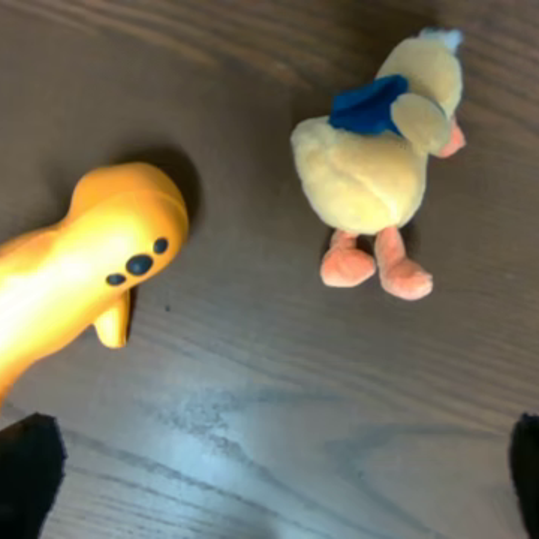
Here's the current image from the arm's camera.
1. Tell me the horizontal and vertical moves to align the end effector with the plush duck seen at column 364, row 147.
right by 0.042 metres and up by 0.020 metres
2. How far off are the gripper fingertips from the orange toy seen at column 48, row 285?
approximately 0.184 metres
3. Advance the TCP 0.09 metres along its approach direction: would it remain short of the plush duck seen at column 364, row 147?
yes
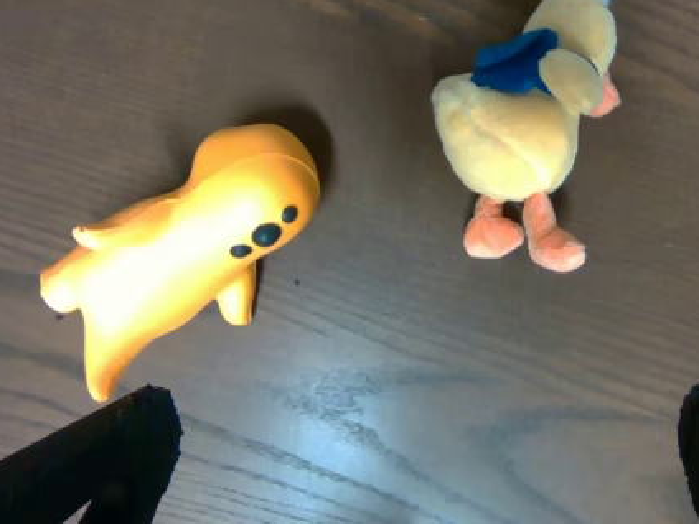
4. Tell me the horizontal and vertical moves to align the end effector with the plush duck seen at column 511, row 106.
right by 0.042 metres and up by 0.014 metres
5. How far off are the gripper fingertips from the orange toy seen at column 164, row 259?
approximately 0.187 metres
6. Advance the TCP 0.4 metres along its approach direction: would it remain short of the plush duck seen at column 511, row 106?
no
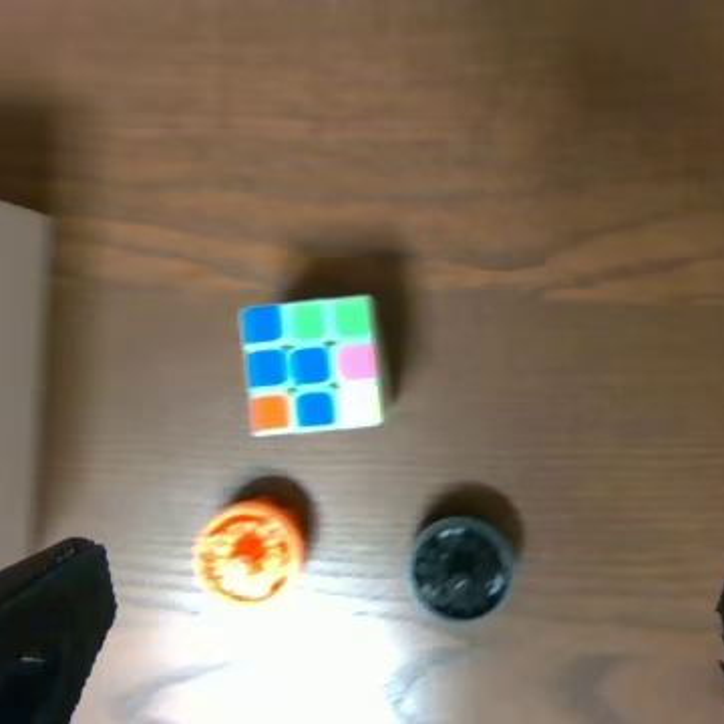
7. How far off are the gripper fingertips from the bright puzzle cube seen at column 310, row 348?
approximately 0.193 metres
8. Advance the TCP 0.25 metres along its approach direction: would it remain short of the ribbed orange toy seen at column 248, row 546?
no
